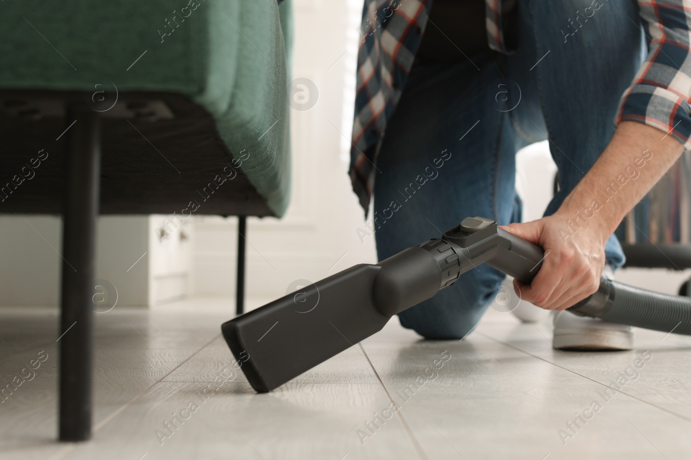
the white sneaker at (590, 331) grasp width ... 11 cm
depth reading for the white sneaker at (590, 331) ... 116 cm
